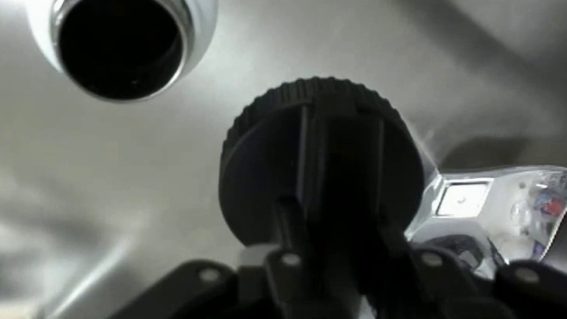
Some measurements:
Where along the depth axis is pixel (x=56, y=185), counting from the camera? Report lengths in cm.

57.0 cm

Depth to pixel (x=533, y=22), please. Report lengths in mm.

568 mm

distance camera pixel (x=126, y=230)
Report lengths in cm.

62.8 cm

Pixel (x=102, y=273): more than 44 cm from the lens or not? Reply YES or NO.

YES

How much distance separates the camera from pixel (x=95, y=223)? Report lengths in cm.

61.2 cm

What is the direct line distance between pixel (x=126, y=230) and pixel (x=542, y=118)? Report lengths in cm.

47.0 cm

